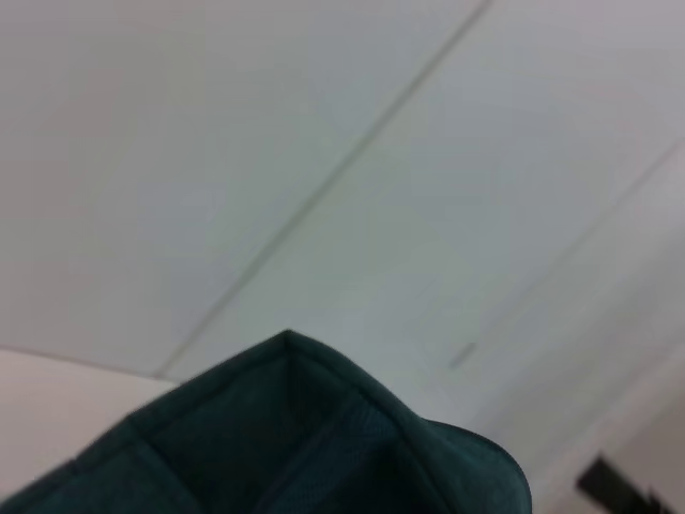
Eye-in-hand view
Checking: how far is pixel (96, 206) from pixel (157, 147), in centimeters?

4.9 cm

From the camera, how far is pixel (620, 200), in centimeters?

67.2 cm

Depth reading at pixel (496, 110), in centimeters?

48.4 cm

Along the viewing direction, how far away is pixel (157, 147), in centimeters?

36.7 cm

Estimate the distance from the camera to pixel (260, 135). In centimeters, please.

39.5 cm

Pixel (330, 317) and pixel (260, 135): distance, in centimeters?

20.8 cm

Along the viewing direction, how far away is pixel (360, 262), in centimeters?

52.5 cm

Measure how far pixel (620, 200) and pixel (496, 110) are from each other. In centimeters, please.

26.0 cm

